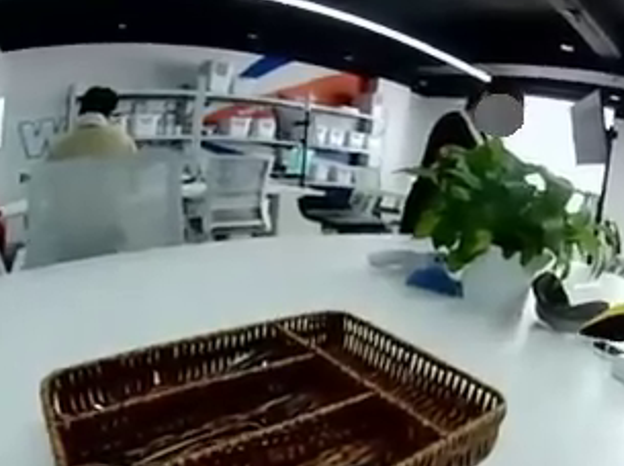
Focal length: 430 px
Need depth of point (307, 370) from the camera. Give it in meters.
0.400
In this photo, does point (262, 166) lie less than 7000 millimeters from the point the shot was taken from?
yes
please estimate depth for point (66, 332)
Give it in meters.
0.526
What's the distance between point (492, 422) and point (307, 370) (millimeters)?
180
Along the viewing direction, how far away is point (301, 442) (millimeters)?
297
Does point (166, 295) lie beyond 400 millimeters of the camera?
yes
